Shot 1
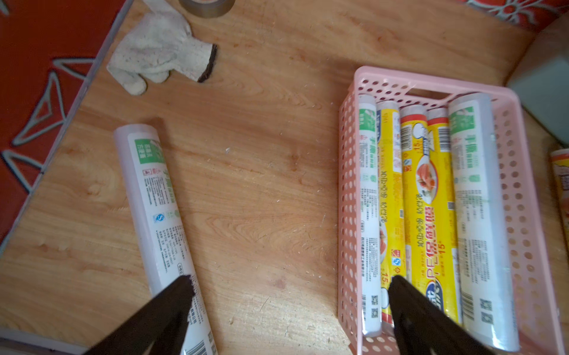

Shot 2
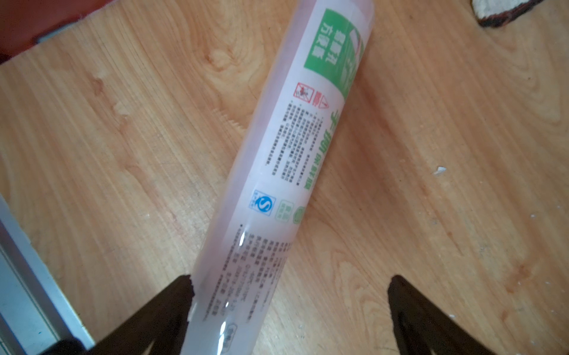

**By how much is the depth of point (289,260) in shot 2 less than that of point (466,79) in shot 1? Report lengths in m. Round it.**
0.25 metres

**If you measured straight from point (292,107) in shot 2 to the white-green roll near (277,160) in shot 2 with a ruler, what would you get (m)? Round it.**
0.03 metres

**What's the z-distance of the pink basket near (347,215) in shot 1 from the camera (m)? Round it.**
0.27 metres

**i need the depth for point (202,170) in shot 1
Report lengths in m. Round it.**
0.30 metres

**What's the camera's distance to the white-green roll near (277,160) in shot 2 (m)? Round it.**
0.10 metres

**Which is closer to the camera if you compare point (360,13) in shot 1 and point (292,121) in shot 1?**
point (292,121) in shot 1

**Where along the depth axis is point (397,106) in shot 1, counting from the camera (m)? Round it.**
0.31 metres

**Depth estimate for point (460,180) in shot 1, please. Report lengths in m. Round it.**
0.28 metres

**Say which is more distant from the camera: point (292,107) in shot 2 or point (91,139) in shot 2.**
point (91,139) in shot 2

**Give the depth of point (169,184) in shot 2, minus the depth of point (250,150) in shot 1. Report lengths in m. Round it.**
-0.17 metres

